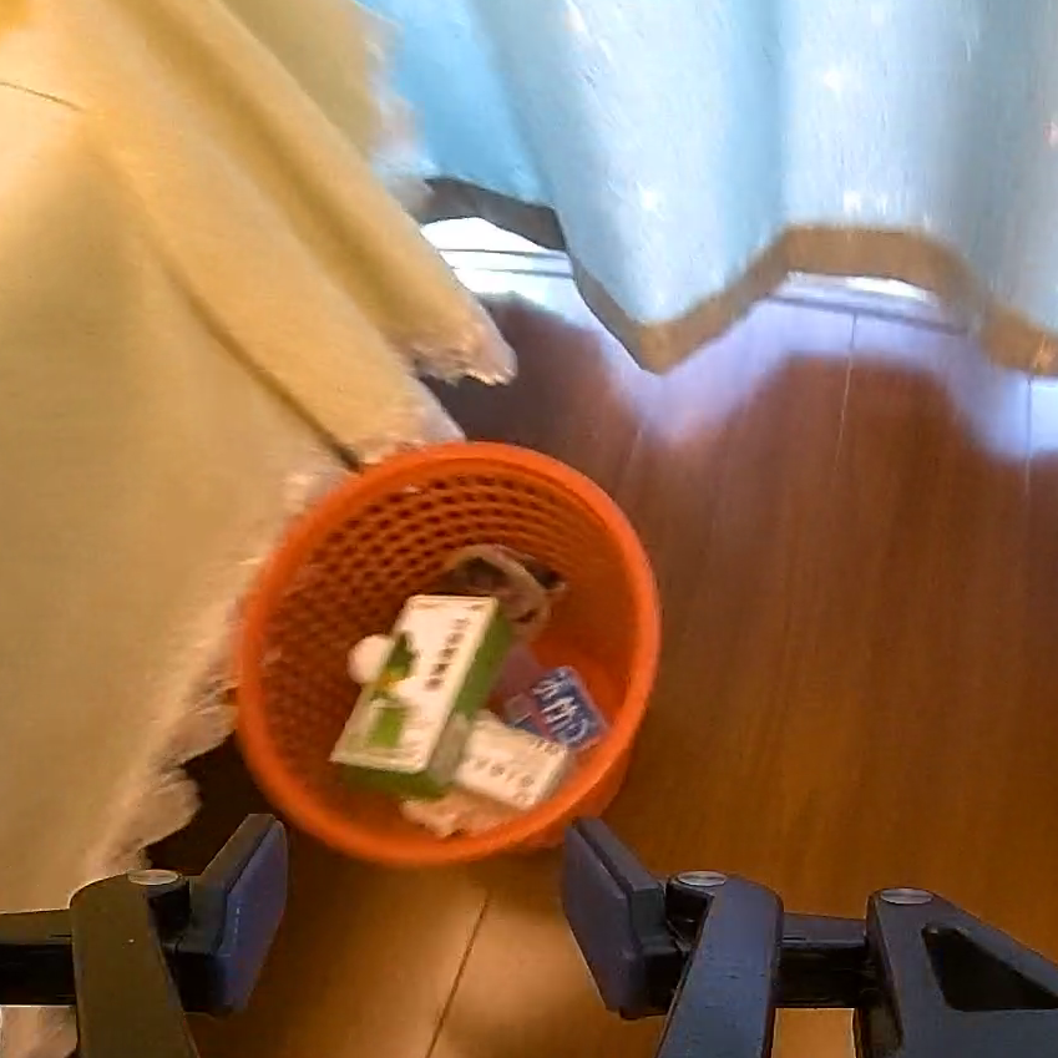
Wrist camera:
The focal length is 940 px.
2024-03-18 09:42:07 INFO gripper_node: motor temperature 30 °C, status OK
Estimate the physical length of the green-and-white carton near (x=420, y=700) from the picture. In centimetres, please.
I'd guess 11cm.
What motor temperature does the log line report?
The log line reports a motor temperature of 30 °C.
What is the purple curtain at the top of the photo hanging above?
The curtain is light blue, not purple, and it hangs above a wooden floor.
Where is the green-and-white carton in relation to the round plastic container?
The green-and-white carton is inside the round plastic container.
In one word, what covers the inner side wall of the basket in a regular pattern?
Holes
